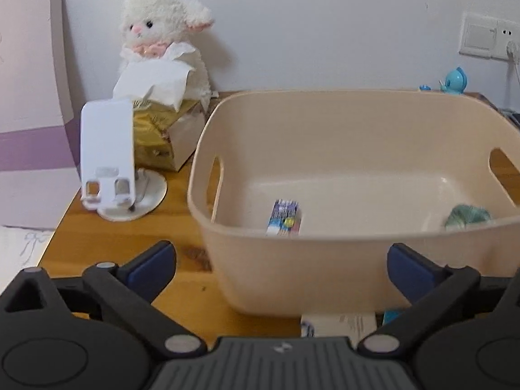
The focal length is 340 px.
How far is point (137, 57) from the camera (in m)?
0.46
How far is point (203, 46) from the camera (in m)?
0.59
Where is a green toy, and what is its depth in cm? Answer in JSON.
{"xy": [466, 216], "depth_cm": 29.0}
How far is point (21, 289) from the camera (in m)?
0.07
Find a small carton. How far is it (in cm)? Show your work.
Location: (282, 217)
Endpoints: (270, 216), (300, 218)
Span in pixels = √((300 − 270)² + (218 − 216)²) = 30 px
True span ≈ 2.9 cm
Depth = focal length × true span / span in pixels = 340 × 2.9 / 30 = 32.9 cm
